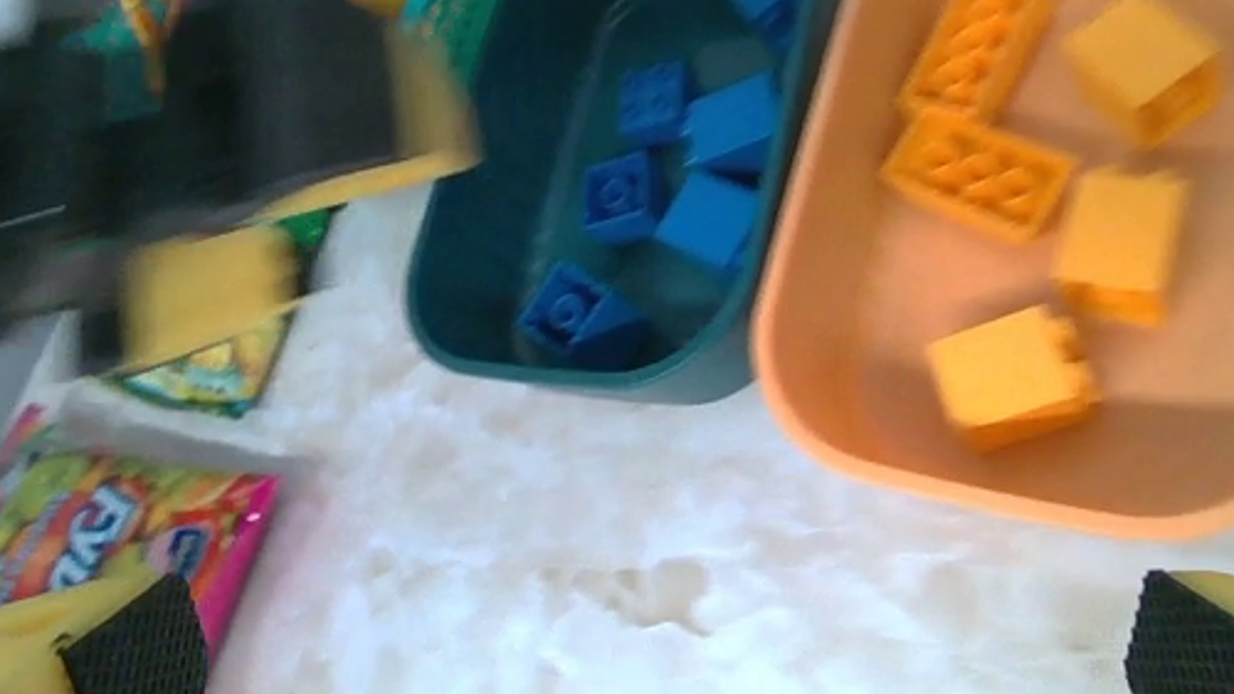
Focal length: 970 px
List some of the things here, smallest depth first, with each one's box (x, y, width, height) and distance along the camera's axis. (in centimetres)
- orange toy brick: [926, 306, 172, 143], 30.2 cm
- orange toy brick: [1054, 168, 133, 158], 30.6 cm
- orange toy brick: [881, 109, 195, 133], 34.5 cm
- blue toy brick: [654, 170, 104, 107], 38.7 cm
- blue toy brick: [518, 262, 131, 108], 39.5 cm
- blue toy brick: [686, 72, 94, 103], 40.1 cm
- blue toy brick: [582, 151, 84, 96], 42.5 cm
- blue toy brick: [617, 62, 74, 84], 44.5 cm

